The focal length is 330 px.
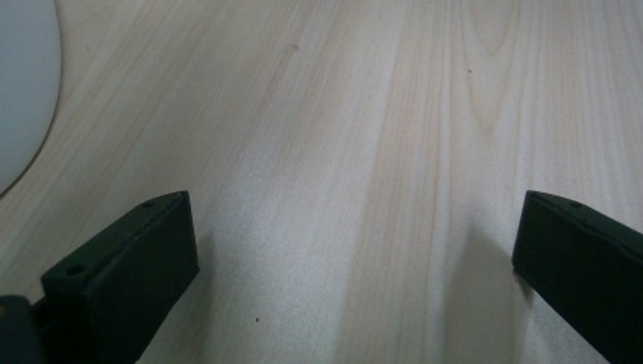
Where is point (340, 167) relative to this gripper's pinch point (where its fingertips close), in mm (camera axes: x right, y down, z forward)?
(-3, -12, -3)

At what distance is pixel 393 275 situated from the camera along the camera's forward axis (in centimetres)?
9.5

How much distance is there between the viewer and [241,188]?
10.7 centimetres

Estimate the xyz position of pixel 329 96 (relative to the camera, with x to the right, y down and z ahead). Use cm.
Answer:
(0.3, -3.3, 12.5)

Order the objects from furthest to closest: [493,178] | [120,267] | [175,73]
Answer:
[175,73]
[493,178]
[120,267]

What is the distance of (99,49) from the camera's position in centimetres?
13.6

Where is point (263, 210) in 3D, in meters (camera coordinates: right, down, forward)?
(-0.018, 0.009, 0.103)

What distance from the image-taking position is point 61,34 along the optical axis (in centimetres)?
13.9

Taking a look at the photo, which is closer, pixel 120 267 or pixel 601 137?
pixel 120 267

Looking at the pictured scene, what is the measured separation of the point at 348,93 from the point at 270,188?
0.049m

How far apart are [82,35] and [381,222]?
0.147 m

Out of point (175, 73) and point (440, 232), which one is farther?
point (175, 73)

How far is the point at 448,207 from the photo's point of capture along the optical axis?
0.343 ft

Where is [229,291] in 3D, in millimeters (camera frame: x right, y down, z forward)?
(-26, 31, 92)

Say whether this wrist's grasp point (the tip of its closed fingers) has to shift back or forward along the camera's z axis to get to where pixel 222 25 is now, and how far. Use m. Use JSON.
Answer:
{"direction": "forward", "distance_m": 0.030}

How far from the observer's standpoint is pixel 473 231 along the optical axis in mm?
101

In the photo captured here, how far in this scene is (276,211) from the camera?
10.3cm

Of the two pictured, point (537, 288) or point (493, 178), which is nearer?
point (537, 288)

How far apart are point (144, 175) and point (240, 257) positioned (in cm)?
4.4

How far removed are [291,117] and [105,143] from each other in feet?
0.216

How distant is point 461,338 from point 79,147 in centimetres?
13.5

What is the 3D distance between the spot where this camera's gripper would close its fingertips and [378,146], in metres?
0.022

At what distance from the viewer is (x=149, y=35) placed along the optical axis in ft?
0.458

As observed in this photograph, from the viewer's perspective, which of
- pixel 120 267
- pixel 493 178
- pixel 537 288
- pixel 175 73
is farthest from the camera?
pixel 175 73

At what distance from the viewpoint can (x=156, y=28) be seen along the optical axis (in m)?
0.142

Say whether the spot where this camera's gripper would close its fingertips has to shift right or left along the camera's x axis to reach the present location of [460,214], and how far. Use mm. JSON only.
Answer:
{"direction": "right", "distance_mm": 34}

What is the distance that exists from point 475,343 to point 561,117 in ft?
0.294
